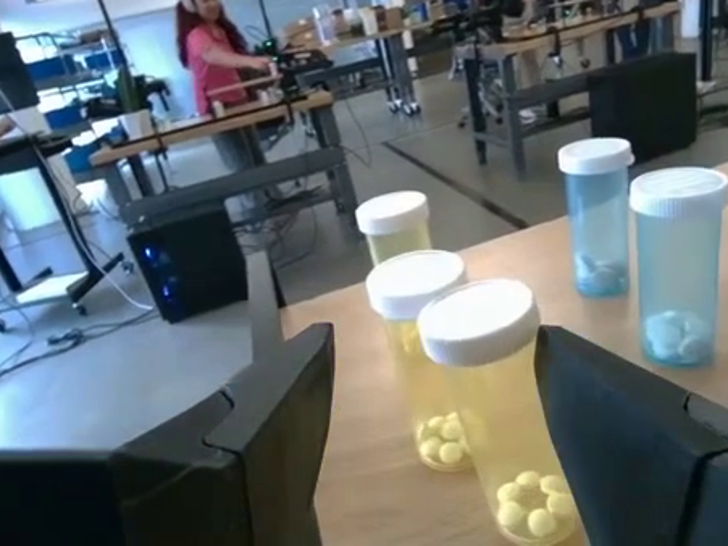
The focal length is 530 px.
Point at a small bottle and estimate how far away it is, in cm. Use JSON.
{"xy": [678, 196], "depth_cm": 15.2}
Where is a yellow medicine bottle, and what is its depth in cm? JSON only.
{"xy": [488, 398], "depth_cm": 10.9}
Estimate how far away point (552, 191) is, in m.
3.000
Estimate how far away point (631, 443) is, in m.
0.073
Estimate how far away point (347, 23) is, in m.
3.800
